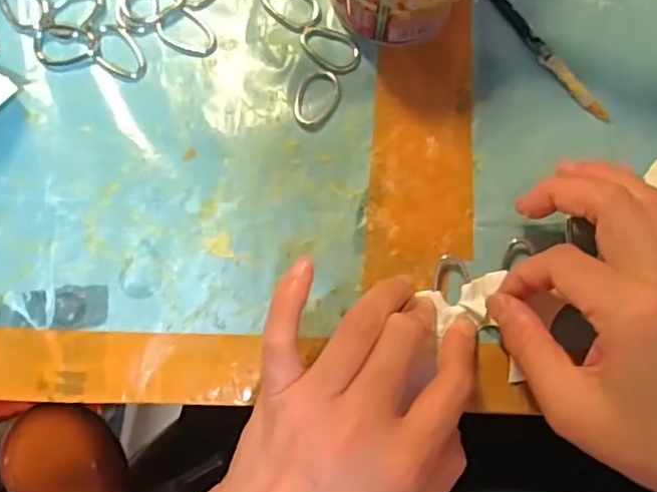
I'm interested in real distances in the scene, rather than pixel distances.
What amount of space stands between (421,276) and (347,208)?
0.049m

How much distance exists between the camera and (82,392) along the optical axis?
11.87 inches

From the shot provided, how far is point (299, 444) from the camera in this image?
0.812 feet

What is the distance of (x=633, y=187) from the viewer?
9.92 inches

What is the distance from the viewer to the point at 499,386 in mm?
292

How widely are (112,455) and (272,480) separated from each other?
7.79 inches

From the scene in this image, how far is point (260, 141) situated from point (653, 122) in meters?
0.196

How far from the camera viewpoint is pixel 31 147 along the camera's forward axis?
0.995 ft

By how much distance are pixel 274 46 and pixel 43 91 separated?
0.358 ft

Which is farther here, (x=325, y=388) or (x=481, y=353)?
(x=481, y=353)

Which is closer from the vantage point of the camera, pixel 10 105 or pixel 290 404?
pixel 290 404

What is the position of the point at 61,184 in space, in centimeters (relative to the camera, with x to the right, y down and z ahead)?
(-12.2, -2.8, 30.3)

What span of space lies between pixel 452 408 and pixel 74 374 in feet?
0.571

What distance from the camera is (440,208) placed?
0.979ft

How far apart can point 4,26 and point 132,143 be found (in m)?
0.079

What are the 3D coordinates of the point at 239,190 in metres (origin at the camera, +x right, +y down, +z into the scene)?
(-0.041, -0.026, 0.300)

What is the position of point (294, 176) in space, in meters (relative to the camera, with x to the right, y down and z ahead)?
(-0.015, -0.033, 0.300)

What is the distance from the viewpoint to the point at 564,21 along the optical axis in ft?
0.991

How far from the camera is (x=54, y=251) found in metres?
0.302

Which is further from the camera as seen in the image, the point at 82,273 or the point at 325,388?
the point at 82,273

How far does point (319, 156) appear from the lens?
0.985ft
